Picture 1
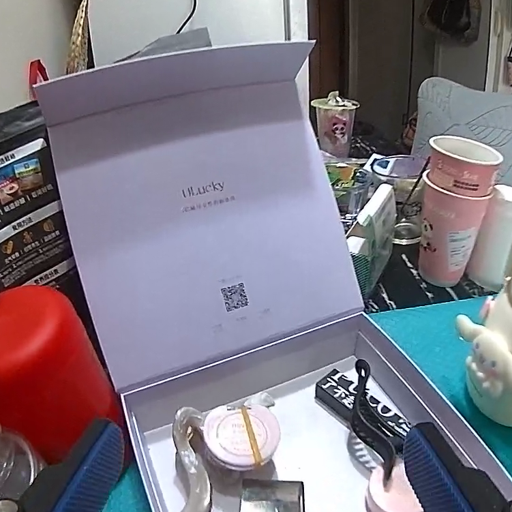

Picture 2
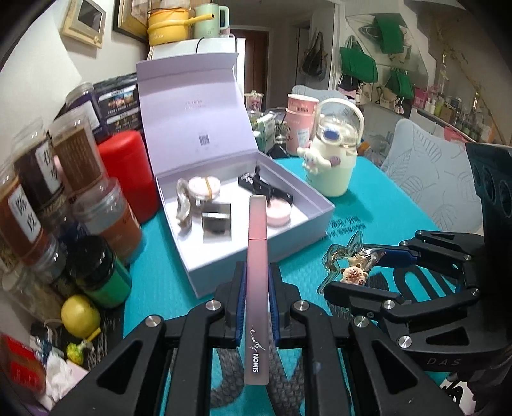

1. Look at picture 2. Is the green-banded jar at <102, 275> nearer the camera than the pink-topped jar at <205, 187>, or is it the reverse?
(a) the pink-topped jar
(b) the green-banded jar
(b) the green-banded jar
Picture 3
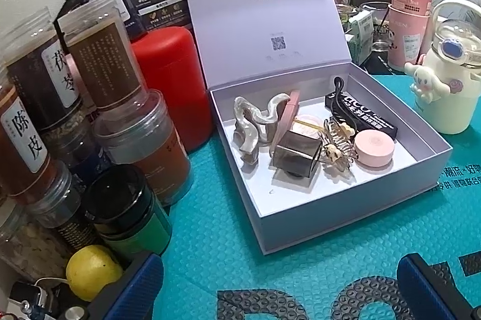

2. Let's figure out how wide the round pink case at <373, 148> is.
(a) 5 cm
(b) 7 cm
(a) 5 cm
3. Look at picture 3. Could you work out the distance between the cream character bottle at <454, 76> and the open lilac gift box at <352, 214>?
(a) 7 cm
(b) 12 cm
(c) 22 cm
(c) 22 cm
